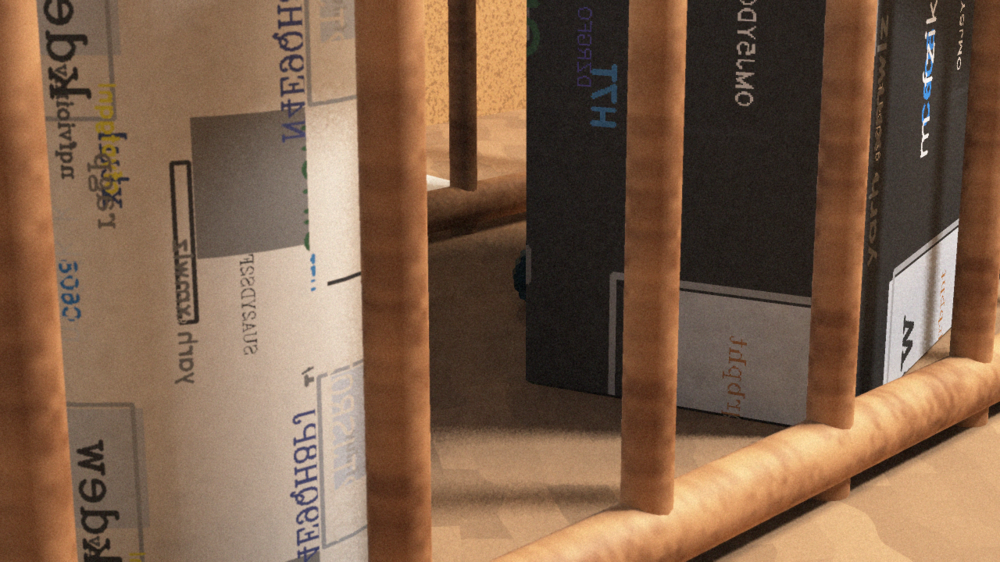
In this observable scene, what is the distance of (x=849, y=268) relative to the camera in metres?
0.240

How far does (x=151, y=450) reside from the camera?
0.189 metres

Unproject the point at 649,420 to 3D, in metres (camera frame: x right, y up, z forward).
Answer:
(0.019, -0.018, 0.211)

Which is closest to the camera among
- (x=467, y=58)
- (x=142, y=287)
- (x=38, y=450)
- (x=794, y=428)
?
(x=38, y=450)

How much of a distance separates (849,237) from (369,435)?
0.303 ft

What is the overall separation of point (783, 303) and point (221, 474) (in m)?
0.118

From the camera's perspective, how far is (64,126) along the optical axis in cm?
17.9

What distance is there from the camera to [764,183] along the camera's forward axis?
27.2 cm

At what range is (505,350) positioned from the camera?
0.325 meters

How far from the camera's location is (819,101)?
26.4cm

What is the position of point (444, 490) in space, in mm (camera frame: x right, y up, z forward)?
(-9, -33, 253)

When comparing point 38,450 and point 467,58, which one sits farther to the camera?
point 467,58

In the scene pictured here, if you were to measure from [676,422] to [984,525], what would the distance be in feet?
0.200

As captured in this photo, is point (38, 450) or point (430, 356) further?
point (430, 356)

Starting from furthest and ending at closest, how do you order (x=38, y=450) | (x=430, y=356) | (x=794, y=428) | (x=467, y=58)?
(x=467, y=58)
(x=430, y=356)
(x=794, y=428)
(x=38, y=450)

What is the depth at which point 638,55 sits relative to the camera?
200 millimetres

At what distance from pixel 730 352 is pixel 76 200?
13.5 centimetres

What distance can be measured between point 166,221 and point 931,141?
0.559 feet

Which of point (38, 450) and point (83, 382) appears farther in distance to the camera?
point (83, 382)

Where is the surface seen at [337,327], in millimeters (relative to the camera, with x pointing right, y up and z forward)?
(-20, -6, 198)

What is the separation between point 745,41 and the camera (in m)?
0.268

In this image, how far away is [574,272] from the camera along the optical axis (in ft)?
0.963

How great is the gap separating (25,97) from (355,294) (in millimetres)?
71
